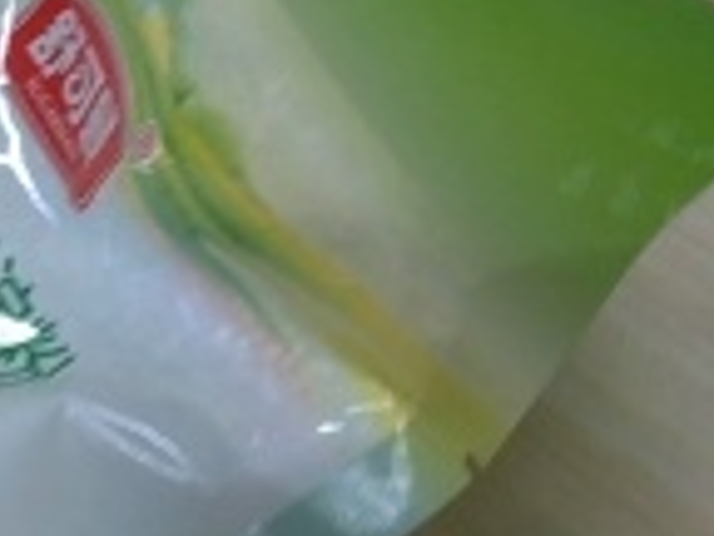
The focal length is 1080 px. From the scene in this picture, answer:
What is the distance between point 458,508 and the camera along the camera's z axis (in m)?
0.148

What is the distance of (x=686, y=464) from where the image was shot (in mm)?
144

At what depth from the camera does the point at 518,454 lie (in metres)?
0.149

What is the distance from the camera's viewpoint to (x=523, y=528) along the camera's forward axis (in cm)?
14.5

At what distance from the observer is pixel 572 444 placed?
5.82 inches

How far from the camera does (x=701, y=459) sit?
0.143 meters

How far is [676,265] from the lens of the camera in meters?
0.154

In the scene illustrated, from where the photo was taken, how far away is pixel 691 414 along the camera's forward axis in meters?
0.146
